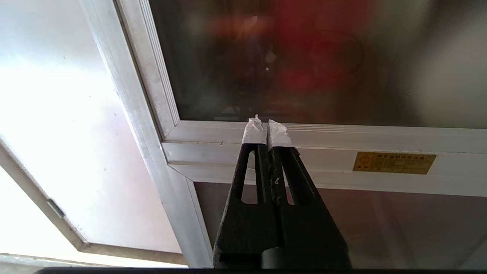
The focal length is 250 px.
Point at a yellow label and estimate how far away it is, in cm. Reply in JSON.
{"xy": [393, 162], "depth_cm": 31.6}
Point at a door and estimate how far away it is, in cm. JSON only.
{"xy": [304, 56], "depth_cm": 27.5}
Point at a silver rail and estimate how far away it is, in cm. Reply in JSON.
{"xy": [342, 133], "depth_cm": 31.3}
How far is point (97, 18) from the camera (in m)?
0.247
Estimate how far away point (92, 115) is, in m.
0.619
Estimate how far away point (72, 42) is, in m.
0.508
